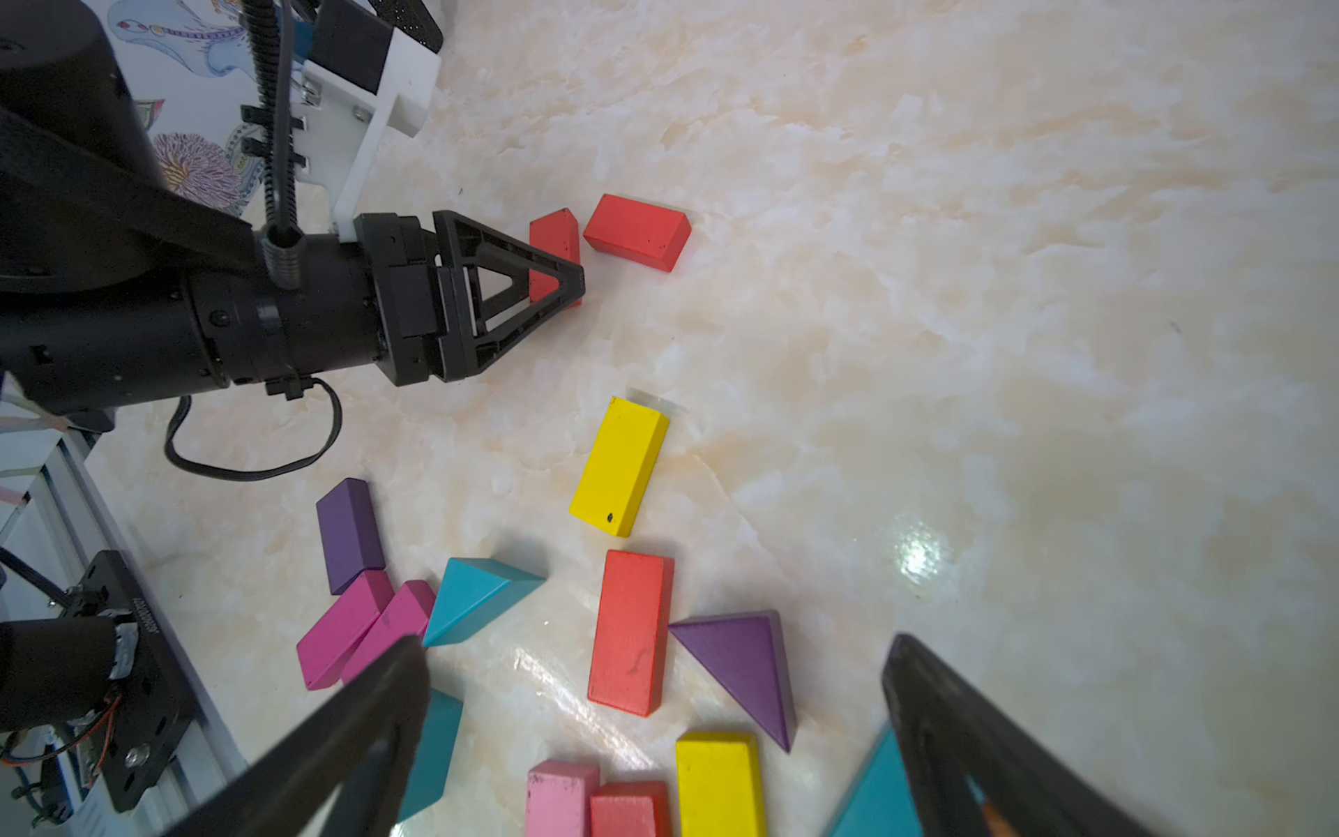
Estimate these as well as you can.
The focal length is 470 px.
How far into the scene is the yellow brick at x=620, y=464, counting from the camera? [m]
Its depth is about 0.23 m.

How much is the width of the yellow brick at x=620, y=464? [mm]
Just about 32 mm.

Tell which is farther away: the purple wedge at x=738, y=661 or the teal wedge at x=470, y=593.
My answer is the teal wedge.

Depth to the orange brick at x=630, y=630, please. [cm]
21 cm from the camera.

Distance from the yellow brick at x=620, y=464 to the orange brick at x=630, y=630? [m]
0.07 m or so.

